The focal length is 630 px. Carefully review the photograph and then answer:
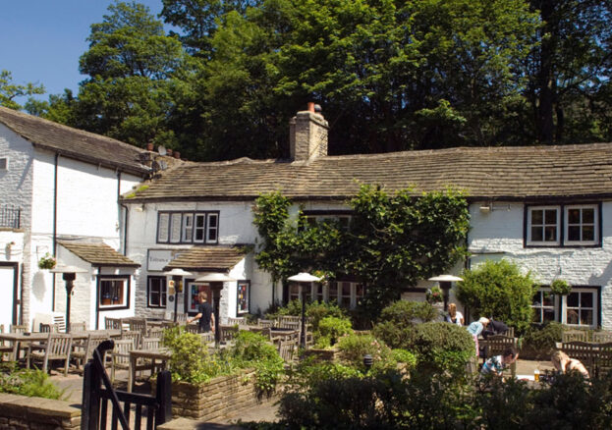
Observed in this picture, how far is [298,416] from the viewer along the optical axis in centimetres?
694

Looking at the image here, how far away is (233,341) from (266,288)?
10.0m

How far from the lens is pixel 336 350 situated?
14.4m

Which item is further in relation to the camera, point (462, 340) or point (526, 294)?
point (526, 294)

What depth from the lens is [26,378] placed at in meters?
9.27

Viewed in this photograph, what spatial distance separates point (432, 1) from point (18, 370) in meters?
27.1

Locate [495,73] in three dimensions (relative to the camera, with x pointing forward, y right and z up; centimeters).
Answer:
(3122, 945, 708)

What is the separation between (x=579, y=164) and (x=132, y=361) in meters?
15.5

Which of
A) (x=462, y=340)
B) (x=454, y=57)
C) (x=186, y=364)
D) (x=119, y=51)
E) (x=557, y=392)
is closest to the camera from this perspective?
(x=557, y=392)

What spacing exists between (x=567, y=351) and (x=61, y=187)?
59.0ft

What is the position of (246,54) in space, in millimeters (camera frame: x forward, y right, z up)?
(37219, -3563, 9549)

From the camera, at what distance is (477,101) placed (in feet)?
106

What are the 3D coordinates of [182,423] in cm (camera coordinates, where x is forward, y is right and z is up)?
(680, -134, -227)

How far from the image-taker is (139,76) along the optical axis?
45219 millimetres

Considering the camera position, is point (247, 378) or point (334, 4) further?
point (334, 4)

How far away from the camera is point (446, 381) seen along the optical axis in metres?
7.21

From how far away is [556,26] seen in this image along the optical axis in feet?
117

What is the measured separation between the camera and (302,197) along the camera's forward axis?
22.8 metres

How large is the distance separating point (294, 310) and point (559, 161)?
10252mm

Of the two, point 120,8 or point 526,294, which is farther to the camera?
point 120,8

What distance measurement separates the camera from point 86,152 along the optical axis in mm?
24250

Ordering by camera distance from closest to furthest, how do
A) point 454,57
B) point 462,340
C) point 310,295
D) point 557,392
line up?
point 557,392, point 462,340, point 310,295, point 454,57

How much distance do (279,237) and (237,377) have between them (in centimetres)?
1178
